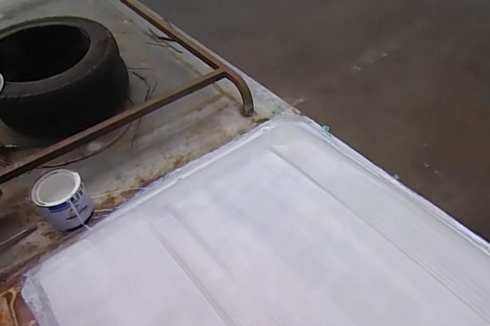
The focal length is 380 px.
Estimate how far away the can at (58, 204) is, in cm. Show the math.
Opposite edges: (47, 172), (77, 229)
True size: about 12.1 cm
Size in the image = sqrt((77 - 47)^2 + (229 - 172)^2) = 64 px
Depth = focal length * true size / size in the image = 380 * 12.1 / 64 = 71.8 cm
